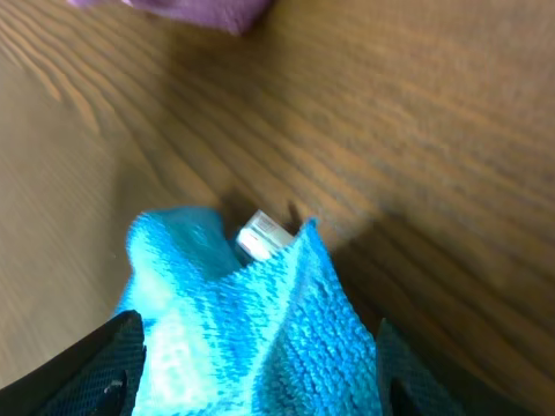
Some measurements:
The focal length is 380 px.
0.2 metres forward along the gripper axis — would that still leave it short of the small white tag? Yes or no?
no

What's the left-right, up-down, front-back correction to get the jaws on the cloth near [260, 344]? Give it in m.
right 0.001; down 0.026; forward 0.025

